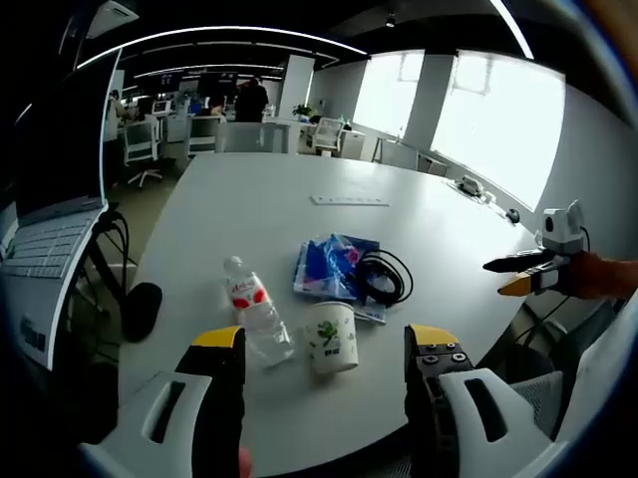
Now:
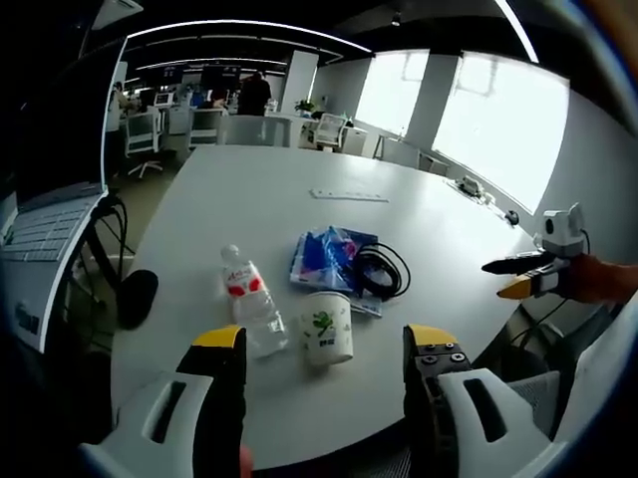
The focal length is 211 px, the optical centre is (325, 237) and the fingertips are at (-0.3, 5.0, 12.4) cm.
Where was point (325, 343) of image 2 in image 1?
[330, 352]
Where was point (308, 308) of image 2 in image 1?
[312, 318]
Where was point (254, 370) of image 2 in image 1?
[260, 380]
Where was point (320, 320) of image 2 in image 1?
[324, 330]
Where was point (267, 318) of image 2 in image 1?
[272, 329]
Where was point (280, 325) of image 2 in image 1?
[285, 335]
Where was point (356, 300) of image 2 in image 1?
[360, 307]
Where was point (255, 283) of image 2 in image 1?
[259, 294]
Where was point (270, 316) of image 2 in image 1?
[275, 327]
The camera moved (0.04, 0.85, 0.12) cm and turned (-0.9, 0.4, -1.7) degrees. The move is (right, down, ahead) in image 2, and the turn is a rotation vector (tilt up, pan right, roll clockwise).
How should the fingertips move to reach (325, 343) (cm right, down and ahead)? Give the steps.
Same point in image 1: (330, 352)
Lens distortion: too large to triangulate
Depth ~ 21.0 cm
Right of the camera ~ 0.0 cm
Down from the camera ~ 11.5 cm
From the fingertips = (right, down, depth) - fingertips = (0.0, 11.5, 21.0) - (-0.3, 5.0, 12.4) = (0.3, 6.5, 8.6) cm
Would the fingertips close on that exact spot? no
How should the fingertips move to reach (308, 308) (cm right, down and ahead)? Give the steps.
Same point in image 1: (312, 318)
Lens distortion: small
Without the rotation = (312, 318) rotated by (0.9, -0.4, 1.7) degrees = (308, 314)
Disparity in y = 314 - 308 = 6 px, too small to triangulate
Depth ~ 24.2 cm
Right of the camera ~ -2.0 cm
Down from the camera ~ 8.4 cm
From the fingertips = (right, down, depth) - fingertips = (-2.0, 8.4, 24.2) - (-0.3, 5.0, 12.4) = (-1.7, 3.4, 11.8) cm
Would the fingertips close on that exact spot? no
